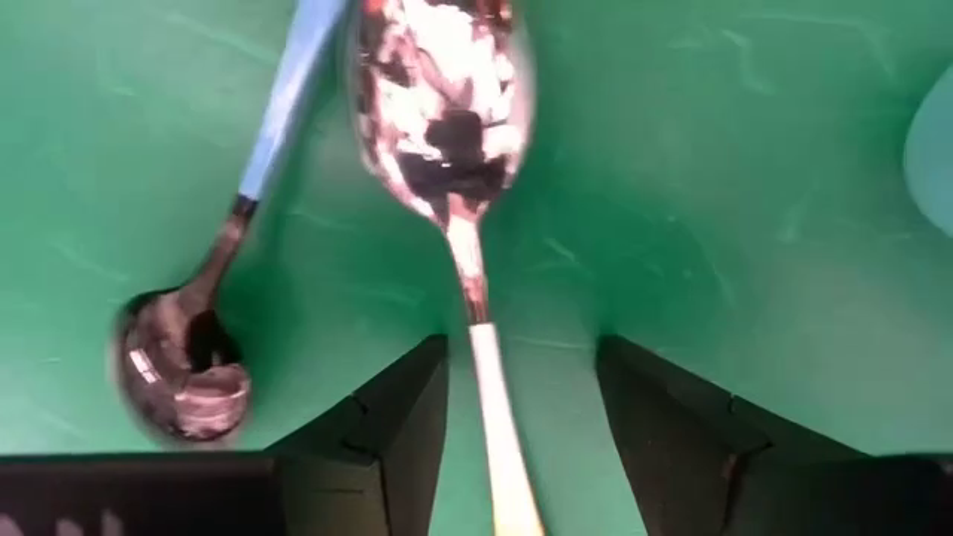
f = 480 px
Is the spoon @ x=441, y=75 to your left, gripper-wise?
Yes.
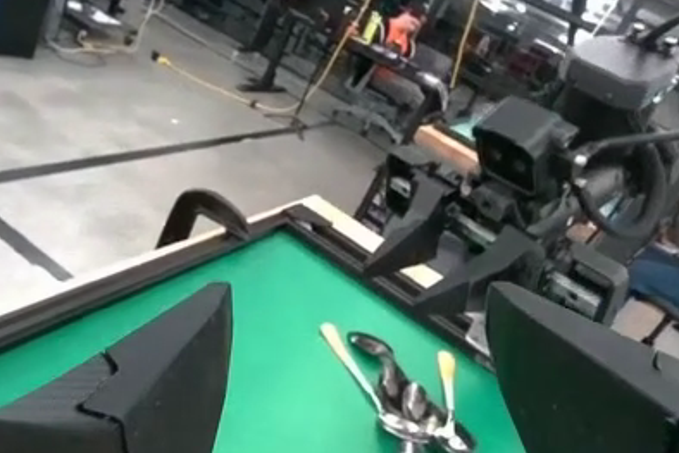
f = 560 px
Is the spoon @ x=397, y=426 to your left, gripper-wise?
No.
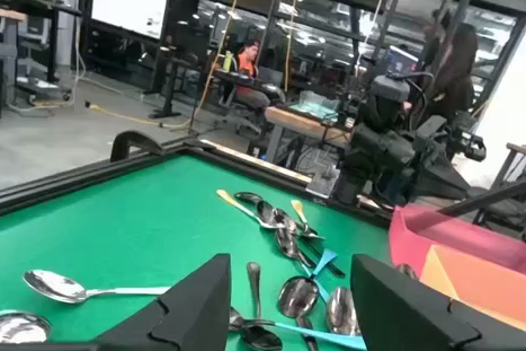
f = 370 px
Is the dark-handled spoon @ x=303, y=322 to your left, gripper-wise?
No.
